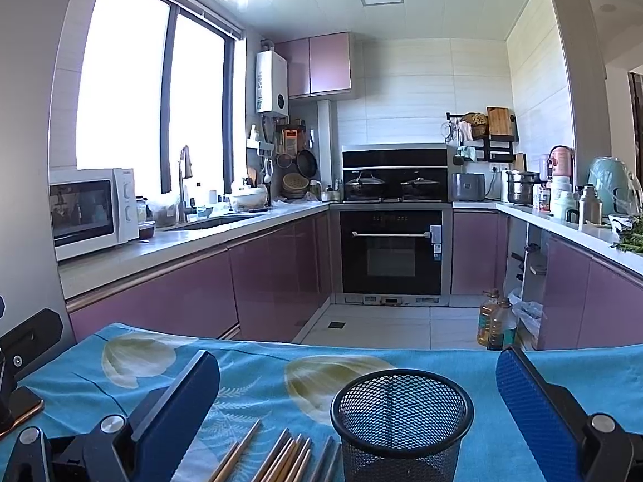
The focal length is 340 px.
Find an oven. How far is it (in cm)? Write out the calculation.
Pixel: (395, 253)
Endpoints: (337, 254), (451, 254)
Size in pixels = 451 - 337 = 114 px
Physical size ≈ 84.2 cm
Depth = focal length · physical size / size in pixels = 340 · 84.2 / 114 = 251.1 cm
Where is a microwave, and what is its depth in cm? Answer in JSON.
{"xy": [92, 203], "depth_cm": 76.5}
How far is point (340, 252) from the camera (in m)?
2.574
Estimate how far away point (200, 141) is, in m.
2.051
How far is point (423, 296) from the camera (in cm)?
253.2
